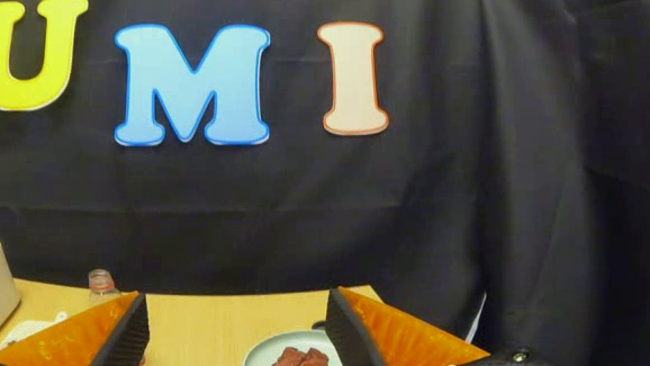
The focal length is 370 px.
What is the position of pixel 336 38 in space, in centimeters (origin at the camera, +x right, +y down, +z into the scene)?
(4.1, -37.4, 77.9)

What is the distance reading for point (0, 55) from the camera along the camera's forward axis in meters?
0.499

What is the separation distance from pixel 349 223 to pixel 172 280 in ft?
1.417

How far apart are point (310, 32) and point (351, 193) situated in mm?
430

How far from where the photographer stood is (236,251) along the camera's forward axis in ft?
2.525

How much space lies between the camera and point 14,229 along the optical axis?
0.580 meters

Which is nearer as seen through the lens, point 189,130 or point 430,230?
point 189,130

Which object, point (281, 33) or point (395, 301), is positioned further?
point (395, 301)

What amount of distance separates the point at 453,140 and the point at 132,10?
856 millimetres

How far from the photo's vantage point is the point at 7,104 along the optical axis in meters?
0.529

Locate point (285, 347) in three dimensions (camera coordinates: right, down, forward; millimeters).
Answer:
(-46, 291, 508)

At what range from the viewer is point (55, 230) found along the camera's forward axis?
62.0 cm

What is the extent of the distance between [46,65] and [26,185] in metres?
0.305

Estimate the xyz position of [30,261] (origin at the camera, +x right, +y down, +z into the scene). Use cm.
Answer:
(-64.9, 23.5, 60.6)

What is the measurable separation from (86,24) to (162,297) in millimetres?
676

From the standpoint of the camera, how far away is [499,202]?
34.46 inches

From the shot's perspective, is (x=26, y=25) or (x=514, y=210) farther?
(x=514, y=210)

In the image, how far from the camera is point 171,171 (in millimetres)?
694

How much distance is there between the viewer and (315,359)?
1.498 feet

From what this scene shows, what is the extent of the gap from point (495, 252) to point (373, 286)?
34.0cm

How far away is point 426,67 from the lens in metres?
0.875
